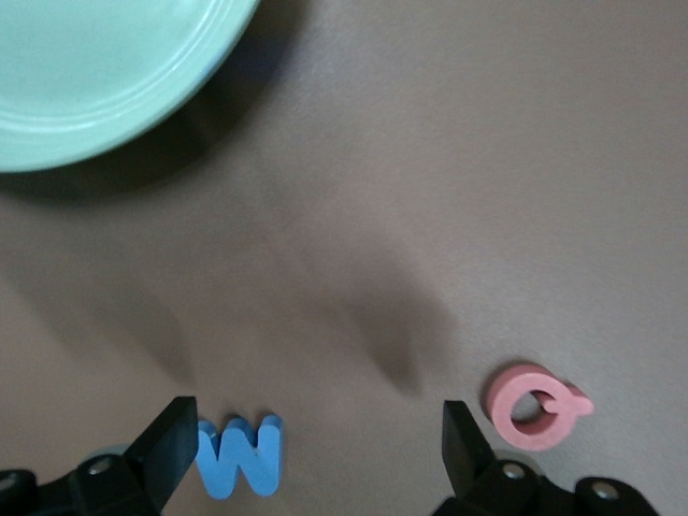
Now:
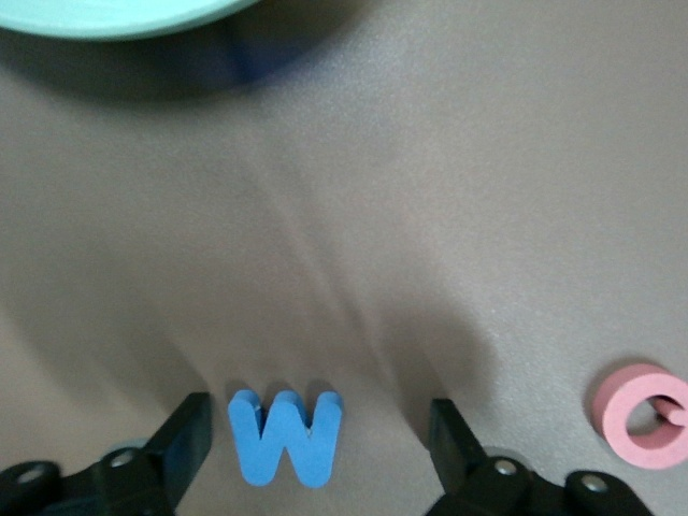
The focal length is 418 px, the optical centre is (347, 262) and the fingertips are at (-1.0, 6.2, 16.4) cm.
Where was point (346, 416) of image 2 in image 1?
[287, 434]
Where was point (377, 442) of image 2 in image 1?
[316, 452]
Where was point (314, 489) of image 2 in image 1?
[266, 497]
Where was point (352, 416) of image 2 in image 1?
[292, 433]
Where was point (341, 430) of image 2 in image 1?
[282, 446]
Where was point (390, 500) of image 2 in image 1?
[333, 500]
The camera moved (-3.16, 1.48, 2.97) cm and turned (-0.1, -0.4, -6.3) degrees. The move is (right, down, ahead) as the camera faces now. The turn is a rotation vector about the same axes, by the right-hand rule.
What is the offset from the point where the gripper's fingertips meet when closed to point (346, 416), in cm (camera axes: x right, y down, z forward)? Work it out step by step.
In image 1: (287, 434)
Lens distortion: small
Without the rotation = (287, 434) rotated by (0.1, 0.4, 6.3) degrees = (272, 426)
Shift in x = 272 − 346 = -74 px
Pixels from centre = 272 − 347 = -75 px
Depth = (focal length × move right − pixels from centre × move ahead) ÷ shift = (418 × (-3.16) − (-75) × 2.97) ÷ (-74) = (-1320.88 − (-222.75)) ÷ (-74) = -1098.13 ÷ (-74) = 14.8 cm
Right of the camera = (x − centre x) × depth ÷ focal length = (346 − 347) × 14.8 ÷ 418 = 0.0 cm
Down from the camera = (y − centre y) × depth ÷ focal length = (416 − 262) × 14.8 ÷ 418 = 5.5 cm
Offset = (right, down, depth) − fingertips = (0.0, 5.5, 14.8) − (-1.0, 6.2, 16.4) = (1.0, -0.7, -1.6) cm
Between the fingers? yes
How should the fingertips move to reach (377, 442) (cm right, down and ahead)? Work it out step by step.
In image 1: (316, 452)
Lens distortion: small
Without the rotation = (316, 452) rotated by (0.1, 0.4, 6.3) degrees = (298, 447)
Shift in x = 298 − 377 = -79 px
Pixels from centre = 298 − 347 = -49 px
Depth = (focal length × move right − pixels from centre × move ahead) ÷ shift = (418 × (-3.16) − (-49) × 2.97) ÷ (-79) = (-1320.88 − (-145.53)) ÷ (-79) = -1175.35 ÷ (-79) = 14.9 cm
Right of the camera = (x − centre x) × depth ÷ focal length = (377 − 347) × 14.9 ÷ 418 = 1.1 cm
Down from the camera = (y − centre y) × depth ÷ focal length = (442 − 262) × 14.9 ÷ 418 = 6.4 cm
Offset = (right, down, depth) − fingertips = (1.1, 6.4, 14.9) − (-1.0, 6.2, 16.4) = (2.1, 0.2, -1.5) cm
Between the fingers? maybe
